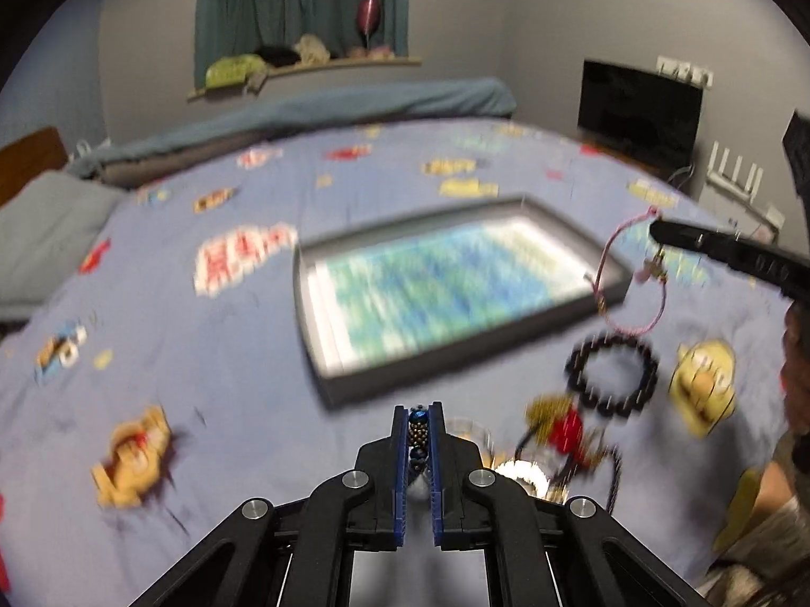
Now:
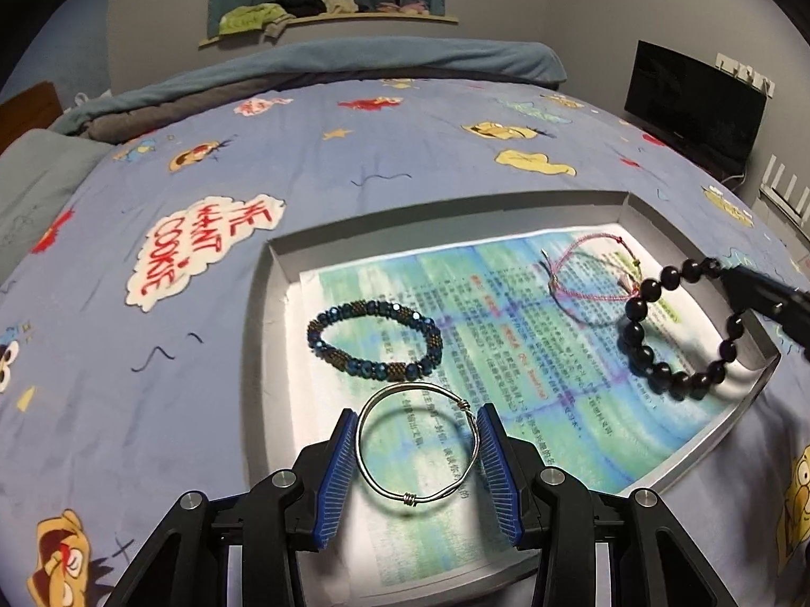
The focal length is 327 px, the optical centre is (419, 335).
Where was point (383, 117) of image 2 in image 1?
[358, 164]
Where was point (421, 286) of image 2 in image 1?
[386, 268]
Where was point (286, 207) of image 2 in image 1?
[299, 231]
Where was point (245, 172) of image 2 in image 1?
[262, 211]
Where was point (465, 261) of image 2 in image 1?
[412, 252]
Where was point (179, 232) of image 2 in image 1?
[225, 248]
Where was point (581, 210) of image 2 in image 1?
[488, 213]
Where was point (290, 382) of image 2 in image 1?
[316, 313]
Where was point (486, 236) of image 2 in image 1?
[425, 236]
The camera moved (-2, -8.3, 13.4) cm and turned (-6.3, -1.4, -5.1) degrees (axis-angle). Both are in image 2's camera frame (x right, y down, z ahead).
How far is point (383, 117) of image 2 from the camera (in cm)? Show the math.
Match in image 1: (358, 164)
Lens distortion: too large to triangulate
Depth ≈ 43.9 cm
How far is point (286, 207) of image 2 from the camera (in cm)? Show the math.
Match in image 1: (299, 231)
Lens distortion: too large to triangulate
Depth ≈ 25.2 cm
